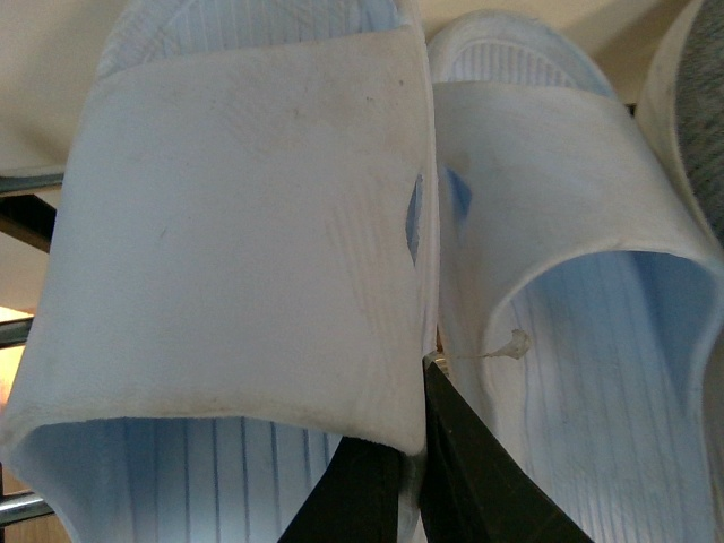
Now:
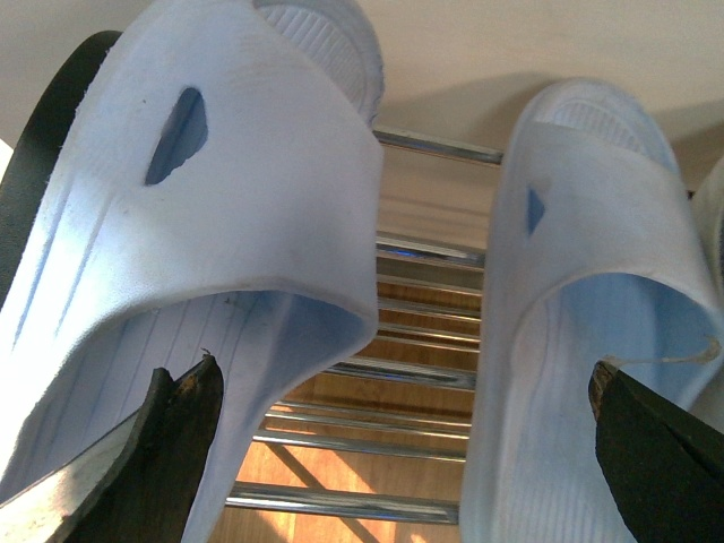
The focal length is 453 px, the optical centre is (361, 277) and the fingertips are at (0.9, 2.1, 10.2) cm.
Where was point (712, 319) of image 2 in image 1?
[707, 270]
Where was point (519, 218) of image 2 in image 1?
[447, 214]
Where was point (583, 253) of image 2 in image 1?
[530, 242]
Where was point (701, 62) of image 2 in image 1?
out of view
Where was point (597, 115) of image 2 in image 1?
[502, 53]
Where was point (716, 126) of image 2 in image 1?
[637, 21]
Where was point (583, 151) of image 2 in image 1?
[495, 105]
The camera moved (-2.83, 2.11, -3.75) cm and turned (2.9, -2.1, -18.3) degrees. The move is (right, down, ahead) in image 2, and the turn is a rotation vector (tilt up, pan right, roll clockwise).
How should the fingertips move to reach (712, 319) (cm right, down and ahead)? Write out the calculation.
Match in image 1: (707, 270)
Lens distortion: small
Corrected for the turn = (707, 270) rotated by (-2.9, 2.1, 18.3) degrees = (717, 408)
Shift in y = 408 - 319 = 89 px
Pixels from centre = 408 - 277 = 131 px
Depth = (focal length * move down - pixels from centre * move ahead) / shift = (453 * 2.11 - 131 * (-3.75)) / 89 = (955.83 - (-491.25)) / 89 = 1447.08 / 89 = 16.3 cm
Right of the camera ≈ 12.8 cm
Down from the camera ≈ 1.5 cm
From the fingertips = (right, down, depth) - fingertips = (12.8, 1.5, 16.3) - (0.9, 2.1, 10.2) = (11.9, -0.6, 6.1) cm
Would closing now pinch that exact spot? no
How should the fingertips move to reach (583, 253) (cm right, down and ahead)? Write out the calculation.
Match in image 1: (530, 242)
Lens distortion: small
Corrected for the turn = (530, 242) rotated by (-2.9, 2.1, 18.3) degrees = (548, 323)
Shift in y = 323 - 253 = 70 px
Pixels from centre = 323 - 277 = 46 px
Depth = (focal length * move down - pixels from centre * move ahead) / shift = (453 * 2.11 - 46 * (-3.75)) / 70 = (955.83 - (-172.5)) / 70 = 1128.33 / 70 = 16.1 cm
Right of the camera = (x - centre x) * depth / focal length = (583 - 361) * 16.1 / 453 = 7.9 cm
Down from the camera = (y - centre y) * depth / focal length = (253 - 277) * 16.1 / 453 = -0.9 cm
From the fingertips = (right, down, depth) - fingertips = (7.9, -0.9, 16.1) - (0.9, 2.1, 10.2) = (7.0, -3.0, 5.9) cm
Would closing now pinch that exact spot? no
